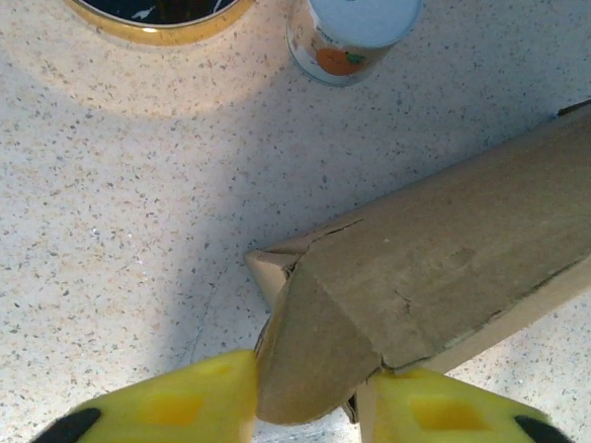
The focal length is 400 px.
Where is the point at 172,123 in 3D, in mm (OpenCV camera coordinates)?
(-83, -66, 268)

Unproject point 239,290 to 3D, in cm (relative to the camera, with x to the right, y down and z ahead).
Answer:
(-3.8, 4.7, 26.8)

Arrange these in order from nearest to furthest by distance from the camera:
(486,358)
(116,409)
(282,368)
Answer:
(116,409) < (282,368) < (486,358)

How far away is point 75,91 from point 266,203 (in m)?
0.14

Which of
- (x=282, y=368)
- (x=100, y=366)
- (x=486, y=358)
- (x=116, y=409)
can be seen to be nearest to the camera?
(x=116, y=409)

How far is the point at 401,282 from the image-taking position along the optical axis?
0.305 feet

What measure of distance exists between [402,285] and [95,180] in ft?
0.75

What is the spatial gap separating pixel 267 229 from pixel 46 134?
0.507ft

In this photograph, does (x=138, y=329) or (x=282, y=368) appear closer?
(x=282, y=368)

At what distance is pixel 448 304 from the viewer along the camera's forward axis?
0.09 m

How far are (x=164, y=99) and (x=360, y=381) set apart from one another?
243 millimetres

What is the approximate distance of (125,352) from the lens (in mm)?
253

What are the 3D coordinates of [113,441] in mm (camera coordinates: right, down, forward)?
(-26, 32, 57)

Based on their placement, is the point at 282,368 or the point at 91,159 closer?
the point at 282,368

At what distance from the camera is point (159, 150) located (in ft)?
0.87

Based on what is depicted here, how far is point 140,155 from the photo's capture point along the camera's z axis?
0.26 m

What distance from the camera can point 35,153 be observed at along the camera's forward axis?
0.25 metres

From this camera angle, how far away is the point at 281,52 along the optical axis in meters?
0.28

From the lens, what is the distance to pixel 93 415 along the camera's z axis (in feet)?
0.20

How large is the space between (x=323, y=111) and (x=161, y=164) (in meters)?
0.12

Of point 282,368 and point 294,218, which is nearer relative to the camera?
point 282,368

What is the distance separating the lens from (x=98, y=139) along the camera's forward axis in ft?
0.85

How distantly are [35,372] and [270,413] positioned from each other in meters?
0.22
